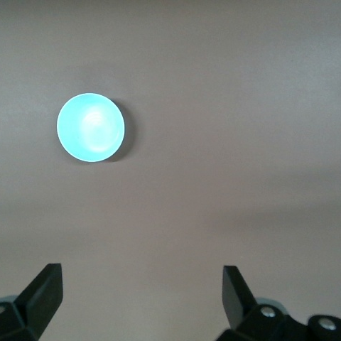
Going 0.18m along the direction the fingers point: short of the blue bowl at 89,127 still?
Yes

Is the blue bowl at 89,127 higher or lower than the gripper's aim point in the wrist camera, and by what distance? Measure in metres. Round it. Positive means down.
-0.10

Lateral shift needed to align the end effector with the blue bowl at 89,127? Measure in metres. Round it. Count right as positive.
-0.12

